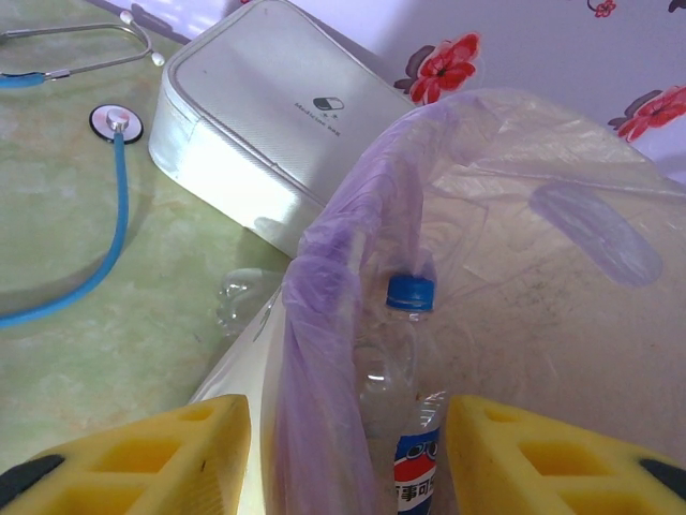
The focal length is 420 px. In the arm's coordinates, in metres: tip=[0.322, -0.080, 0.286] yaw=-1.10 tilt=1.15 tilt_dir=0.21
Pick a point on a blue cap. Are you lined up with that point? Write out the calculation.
Blue cap: at (411, 292)
Spot straight below the gripper: (153, 475)
Offset right in the picture ≈ 0.108 m
Offset up in the picture ≈ 0.102 m
Picture right, in the arm's axes = (cos(yaw), sin(yaw)) = (cos(-1.10), sin(-1.10)) = (0.454, -0.891)
Picture up, in the arm's axes = (-sin(yaw), cos(yaw)) = (0.891, 0.454)
Move = offset right * picture right + offset up * picture up = 0.108 * (0.454, -0.891) + 0.102 * (0.891, 0.454) = (0.140, -0.050) m
Target = tip + move = (0.322, -0.080) + (0.140, -0.050) = (0.462, -0.130) m
Distance to move = sqrt(0.140^2 + (-0.050)^2) = 0.149 m
Lined up (within 0.02 m)? 0.149 >= 0.02, so no
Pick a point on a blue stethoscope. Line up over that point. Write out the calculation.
Blue stethoscope: at (113, 123)
Spot straight below the gripper: (153, 475)
Offset right in the picture ≈ -0.110 m
Offset up in the picture ≈ 0.287 m
Picture right, in the arm's axes = (cos(yaw), sin(yaw)) = (cos(-1.10), sin(-1.10)) = (0.454, -0.891)
Picture up, in the arm's axes = (-sin(yaw), cos(yaw)) = (0.891, 0.454)
Move = offset right * picture right + offset up * picture up = -0.110 * (0.454, -0.891) + 0.287 * (0.891, 0.454) = (0.206, 0.228) m
Target = tip + move = (0.322, -0.080) + (0.206, 0.228) = (0.528, 0.148) m
Distance to move = sqrt(0.206^2 + 0.228^2) = 0.307 m
Lined up before the move (within 0.02 m)? 0.307 >= 0.02, so no
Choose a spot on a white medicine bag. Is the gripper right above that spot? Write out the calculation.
White medicine bag: at (268, 118)
Spot straight below the gripper: (153, 475)
Offset right in the picture ≈ 0.014 m
Offset up in the picture ≈ 0.283 m
Picture right, in the arm's axes = (cos(yaw), sin(yaw)) = (cos(-1.10), sin(-1.10)) = (0.454, -0.891)
Picture up, in the arm's axes = (-sin(yaw), cos(yaw)) = (0.891, 0.454)
Move = offset right * picture right + offset up * picture up = 0.014 * (0.454, -0.891) + 0.283 * (0.891, 0.454) = (0.259, 0.116) m
Target = tip + move = (0.322, -0.080) + (0.259, 0.116) = (0.581, 0.036) m
Distance to move = sqrt(0.259^2 + 0.116^2) = 0.284 m
Lined up (within 0.02 m)? 0.284 >= 0.02, so no
